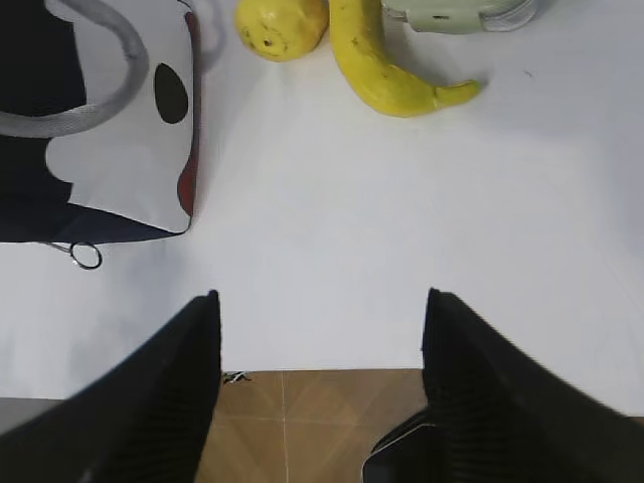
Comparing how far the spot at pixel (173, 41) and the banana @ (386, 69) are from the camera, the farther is the spot at pixel (173, 41).
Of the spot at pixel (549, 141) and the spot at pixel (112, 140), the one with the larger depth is the spot at pixel (112, 140).
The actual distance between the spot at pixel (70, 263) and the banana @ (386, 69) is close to 41.7 centimetres.
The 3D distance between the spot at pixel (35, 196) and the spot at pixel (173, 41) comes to 19.1 centimetres.
